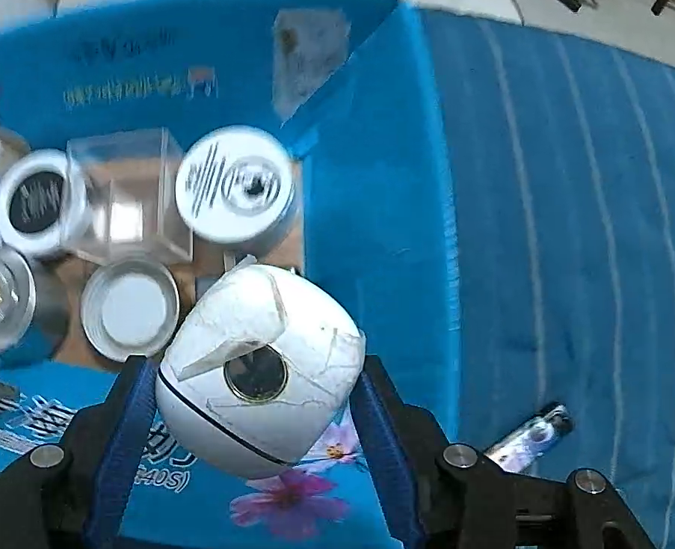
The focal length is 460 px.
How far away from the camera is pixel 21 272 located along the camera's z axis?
0.220 metres

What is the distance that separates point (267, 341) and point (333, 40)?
18.4 cm

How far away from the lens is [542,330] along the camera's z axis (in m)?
0.277

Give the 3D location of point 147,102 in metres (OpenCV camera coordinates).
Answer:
(-0.116, -0.108, 0.256)

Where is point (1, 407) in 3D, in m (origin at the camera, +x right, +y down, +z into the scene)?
(-0.187, 0.081, 0.204)

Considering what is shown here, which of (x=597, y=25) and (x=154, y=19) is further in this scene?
(x=597, y=25)

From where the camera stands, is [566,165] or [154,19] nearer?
[154,19]

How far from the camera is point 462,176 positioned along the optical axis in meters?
0.298

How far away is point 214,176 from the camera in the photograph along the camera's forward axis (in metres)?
0.247

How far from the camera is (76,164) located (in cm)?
26.3

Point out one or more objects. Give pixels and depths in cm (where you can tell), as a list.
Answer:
- white patterned lid (236, 188): 24.5 cm
- blue striped cloth (590, 227): 29.4 cm
- clear plastic cube (131, 204)
- black patterned lid (38, 200): 25.4 cm

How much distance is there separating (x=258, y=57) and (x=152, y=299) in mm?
151

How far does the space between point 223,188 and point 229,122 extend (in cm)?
5.6

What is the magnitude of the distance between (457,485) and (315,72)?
226mm

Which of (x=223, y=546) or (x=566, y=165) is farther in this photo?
(x=566, y=165)

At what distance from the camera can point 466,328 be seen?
276 mm

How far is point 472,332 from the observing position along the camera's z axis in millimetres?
275

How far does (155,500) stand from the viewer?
0.164 metres
